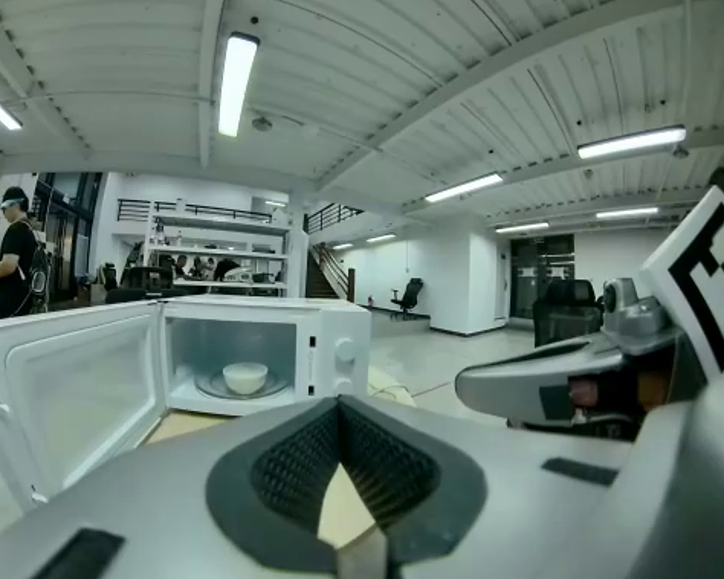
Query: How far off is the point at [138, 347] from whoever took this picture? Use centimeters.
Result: 31
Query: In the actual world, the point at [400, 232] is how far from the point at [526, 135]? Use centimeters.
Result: 380
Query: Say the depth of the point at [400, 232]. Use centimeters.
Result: 587
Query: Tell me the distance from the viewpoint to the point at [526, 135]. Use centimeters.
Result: 225
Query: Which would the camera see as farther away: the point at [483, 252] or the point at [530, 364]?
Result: point at [483, 252]
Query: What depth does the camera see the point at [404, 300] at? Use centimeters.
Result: 583
